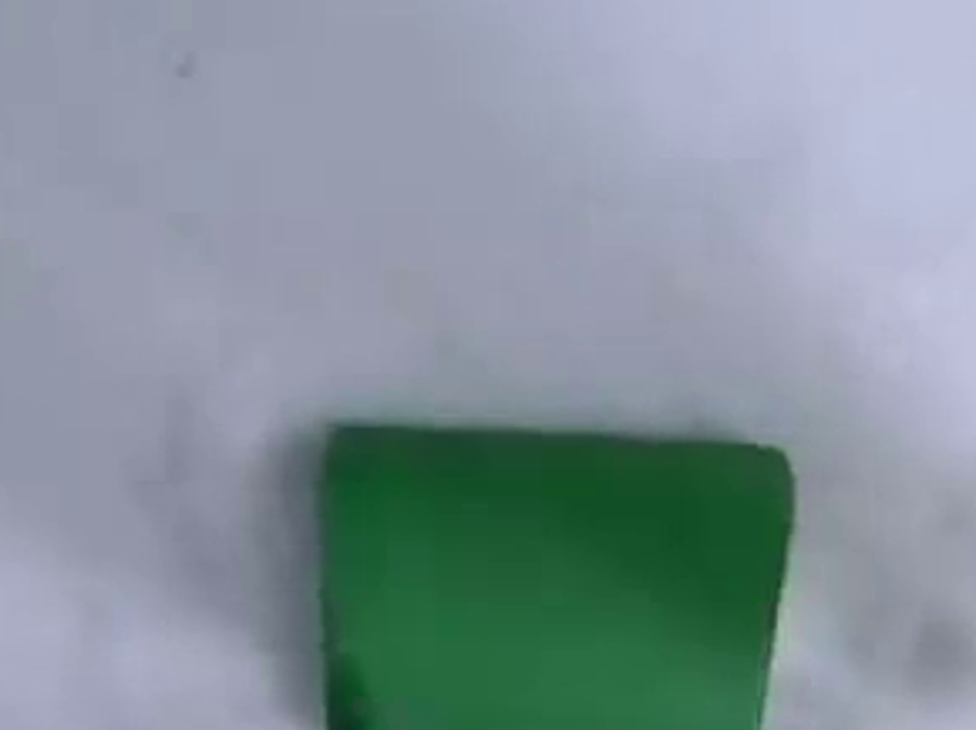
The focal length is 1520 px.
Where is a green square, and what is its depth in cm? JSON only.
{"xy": [553, 627], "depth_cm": 11.9}
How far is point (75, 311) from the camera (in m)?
0.119
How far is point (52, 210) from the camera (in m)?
0.115
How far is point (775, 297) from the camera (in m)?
0.116
